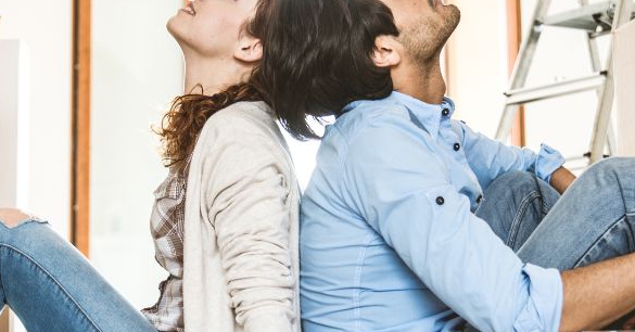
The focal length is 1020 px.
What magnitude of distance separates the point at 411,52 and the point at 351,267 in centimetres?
37

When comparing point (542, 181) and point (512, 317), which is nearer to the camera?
point (512, 317)

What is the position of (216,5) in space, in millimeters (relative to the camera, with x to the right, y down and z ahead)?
(-184, -293, 1881)

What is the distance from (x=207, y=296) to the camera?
59.0 inches

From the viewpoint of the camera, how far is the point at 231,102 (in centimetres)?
170

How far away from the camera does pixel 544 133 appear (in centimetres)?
491

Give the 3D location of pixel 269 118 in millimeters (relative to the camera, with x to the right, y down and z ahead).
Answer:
(-76, -75, 1638)

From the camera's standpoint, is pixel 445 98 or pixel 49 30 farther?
pixel 49 30

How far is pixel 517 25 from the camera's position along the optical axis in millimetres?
4922

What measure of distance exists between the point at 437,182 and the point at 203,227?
1.21 ft

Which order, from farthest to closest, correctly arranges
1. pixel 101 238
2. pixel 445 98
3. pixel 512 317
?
pixel 101 238 > pixel 445 98 > pixel 512 317

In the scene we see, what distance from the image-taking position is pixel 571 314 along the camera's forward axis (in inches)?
52.1

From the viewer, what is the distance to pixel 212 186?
1.51m

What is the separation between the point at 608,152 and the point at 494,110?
1093mm

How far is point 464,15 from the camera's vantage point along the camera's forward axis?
5300mm

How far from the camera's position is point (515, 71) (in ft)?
10.4

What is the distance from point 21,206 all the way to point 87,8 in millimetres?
2239

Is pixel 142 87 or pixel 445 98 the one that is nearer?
pixel 445 98

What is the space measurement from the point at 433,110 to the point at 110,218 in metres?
3.47

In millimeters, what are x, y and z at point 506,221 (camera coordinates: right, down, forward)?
(326, 97, 1747)

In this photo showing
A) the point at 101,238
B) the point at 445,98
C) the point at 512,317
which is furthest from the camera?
the point at 101,238

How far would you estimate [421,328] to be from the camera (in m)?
1.46

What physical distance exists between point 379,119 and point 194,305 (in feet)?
1.26
